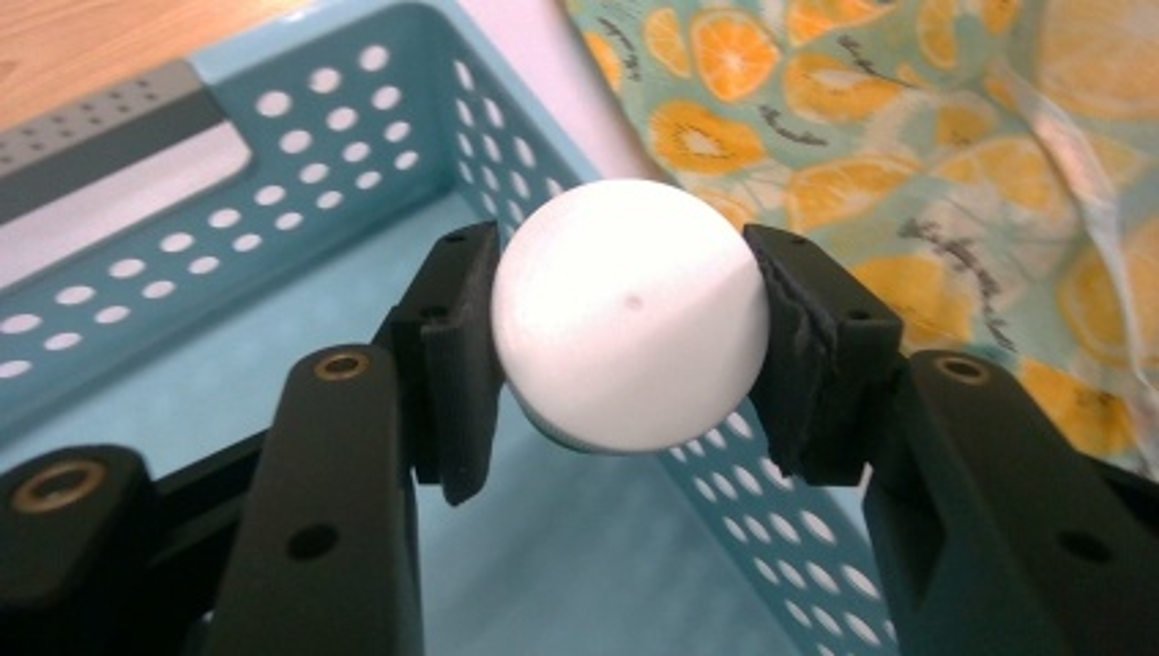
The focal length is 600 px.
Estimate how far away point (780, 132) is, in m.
0.234
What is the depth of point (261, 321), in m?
0.206
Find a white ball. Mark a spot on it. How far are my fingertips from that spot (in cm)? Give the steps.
Where the fingertips would meet: at (605, 302), depth ≈ 10.8 cm
White ball: at (630, 312), depth ≈ 7.6 cm
Ahead = object depth - fingertip depth = 7.6 - 10.8 = -3.2 cm
Right of the fingertips ≈ 0.2 cm
Down from the fingertips ≈ 0.3 cm
Straight-line distance = √(ahead² + right² + down²) = √((-3.2)² + 0.2² + 0.3²) = 3.2 cm
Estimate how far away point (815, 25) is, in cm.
27.3
